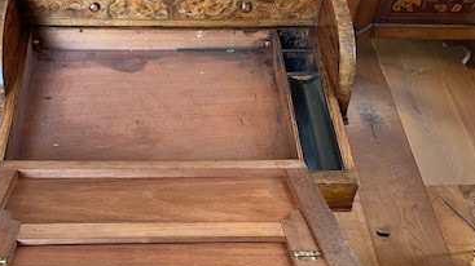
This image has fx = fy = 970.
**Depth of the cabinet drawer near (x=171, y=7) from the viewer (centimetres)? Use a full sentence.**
In camera coordinates, the cabinet drawer near (x=171, y=7) has a depth of 175.7 centimetres.

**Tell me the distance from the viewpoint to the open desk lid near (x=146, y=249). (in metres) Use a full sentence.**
Looking through the camera, the open desk lid near (x=146, y=249) is about 1.348 metres away.

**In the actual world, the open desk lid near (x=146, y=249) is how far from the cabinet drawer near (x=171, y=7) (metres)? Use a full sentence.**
Taking depth into account, the open desk lid near (x=146, y=249) and the cabinet drawer near (x=171, y=7) are 0.586 metres apart.

